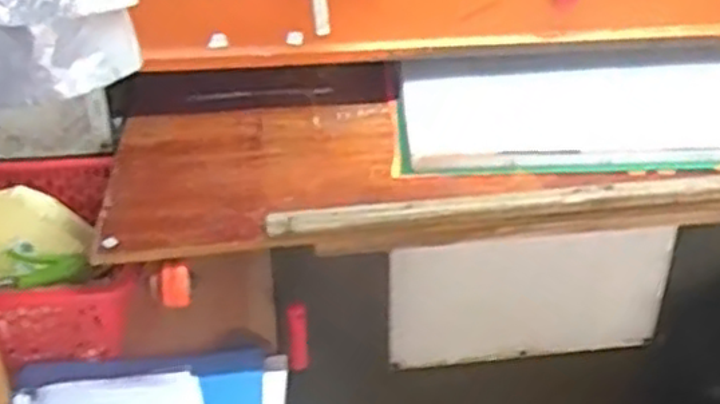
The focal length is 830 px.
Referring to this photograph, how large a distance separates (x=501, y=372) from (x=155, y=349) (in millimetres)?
844

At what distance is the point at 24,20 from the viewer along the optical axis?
84.3 cm

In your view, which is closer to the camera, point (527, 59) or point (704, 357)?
point (527, 59)

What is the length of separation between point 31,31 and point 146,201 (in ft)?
1.049

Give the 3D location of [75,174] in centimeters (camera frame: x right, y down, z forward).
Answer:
(-45.2, -4.5, 134.9)

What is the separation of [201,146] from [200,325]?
0.885 feet

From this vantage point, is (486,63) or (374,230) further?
(486,63)

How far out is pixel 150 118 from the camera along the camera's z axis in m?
1.336

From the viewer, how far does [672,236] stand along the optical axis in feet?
5.102

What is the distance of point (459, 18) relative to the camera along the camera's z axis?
130.2 cm

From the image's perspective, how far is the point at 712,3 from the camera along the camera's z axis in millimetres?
1318

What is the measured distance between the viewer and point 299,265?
1443 millimetres

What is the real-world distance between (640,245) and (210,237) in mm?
883

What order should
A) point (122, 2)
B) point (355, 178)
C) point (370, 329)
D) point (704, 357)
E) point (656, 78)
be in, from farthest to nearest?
point (704, 357)
point (370, 329)
point (656, 78)
point (355, 178)
point (122, 2)

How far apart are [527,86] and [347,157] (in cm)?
34.8

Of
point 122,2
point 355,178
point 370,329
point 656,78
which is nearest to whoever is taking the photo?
point 122,2

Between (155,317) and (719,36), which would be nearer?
(155,317)

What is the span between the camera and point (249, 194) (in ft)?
3.784

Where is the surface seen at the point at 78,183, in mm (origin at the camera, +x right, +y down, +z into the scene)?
(-448, -30, 1353)

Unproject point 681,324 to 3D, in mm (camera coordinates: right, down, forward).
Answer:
(705, 268, 1790)

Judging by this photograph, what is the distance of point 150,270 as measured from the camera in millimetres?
1102

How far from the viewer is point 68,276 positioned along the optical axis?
49.97 inches

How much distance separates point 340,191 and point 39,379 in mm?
466
